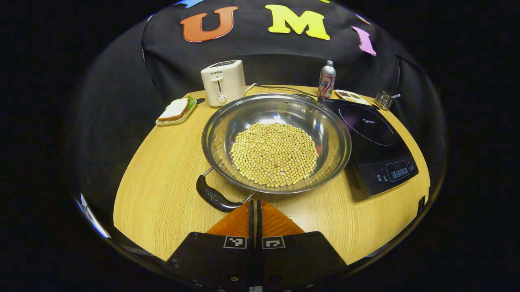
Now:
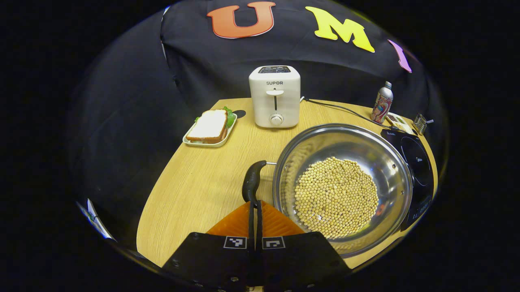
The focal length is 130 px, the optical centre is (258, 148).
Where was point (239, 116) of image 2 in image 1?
[199, 102]
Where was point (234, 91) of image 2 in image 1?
[199, 85]
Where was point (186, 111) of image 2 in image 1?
[161, 105]
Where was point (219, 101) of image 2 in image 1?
[187, 94]
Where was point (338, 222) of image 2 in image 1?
[263, 167]
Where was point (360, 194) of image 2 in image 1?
[289, 145]
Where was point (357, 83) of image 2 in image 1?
[309, 68]
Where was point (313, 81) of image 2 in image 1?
[267, 71]
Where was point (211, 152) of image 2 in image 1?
[174, 127]
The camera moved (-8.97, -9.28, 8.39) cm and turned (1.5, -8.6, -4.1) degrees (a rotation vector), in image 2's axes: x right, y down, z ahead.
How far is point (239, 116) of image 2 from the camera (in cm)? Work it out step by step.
Match in image 1: (199, 102)
Lens distortion: too large to triangulate
Depth: about 40.6 cm
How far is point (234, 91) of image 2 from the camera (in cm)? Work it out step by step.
Match in image 1: (199, 85)
Lens distortion: too large to triangulate
Depth: about 55.6 cm
